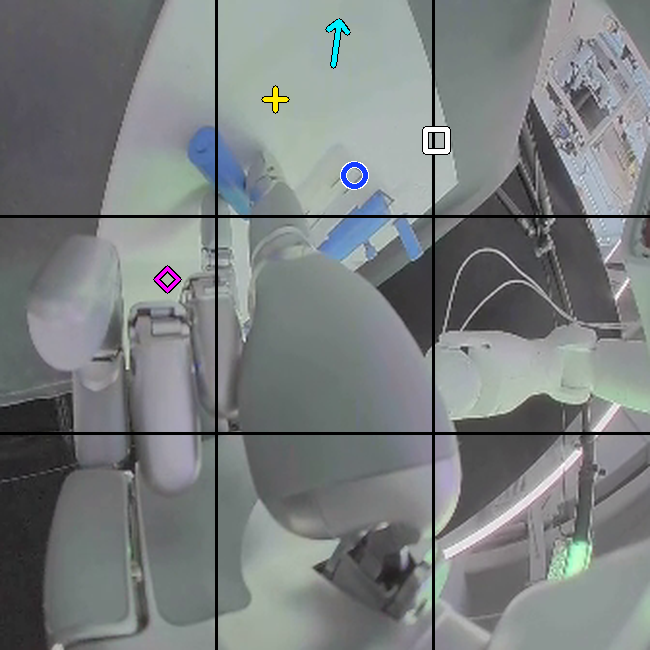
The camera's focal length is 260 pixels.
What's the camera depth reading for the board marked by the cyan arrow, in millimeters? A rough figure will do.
71
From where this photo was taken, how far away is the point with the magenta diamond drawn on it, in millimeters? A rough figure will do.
158
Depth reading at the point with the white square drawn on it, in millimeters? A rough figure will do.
194
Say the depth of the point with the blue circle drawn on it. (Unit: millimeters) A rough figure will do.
147
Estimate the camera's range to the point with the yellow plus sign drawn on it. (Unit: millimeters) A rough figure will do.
88
